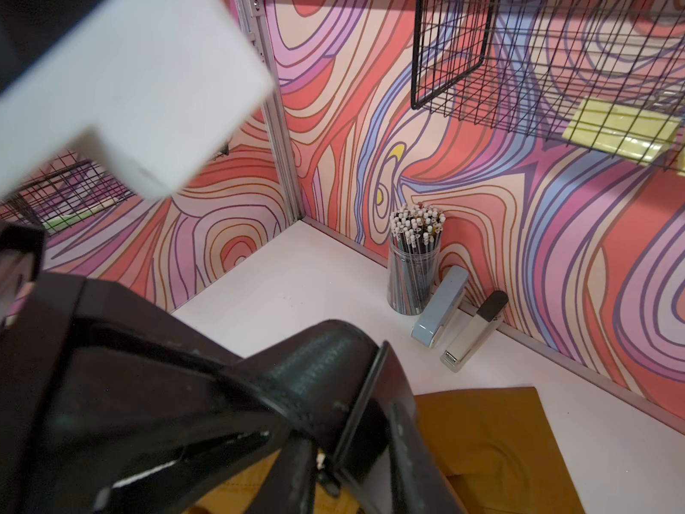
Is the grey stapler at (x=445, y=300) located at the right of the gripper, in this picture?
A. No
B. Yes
B
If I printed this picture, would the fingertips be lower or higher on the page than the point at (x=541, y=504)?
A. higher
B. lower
A
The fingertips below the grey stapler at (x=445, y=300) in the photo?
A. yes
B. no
A
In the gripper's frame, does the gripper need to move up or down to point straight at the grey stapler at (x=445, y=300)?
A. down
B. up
A
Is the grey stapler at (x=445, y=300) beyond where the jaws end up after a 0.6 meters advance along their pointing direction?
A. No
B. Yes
A
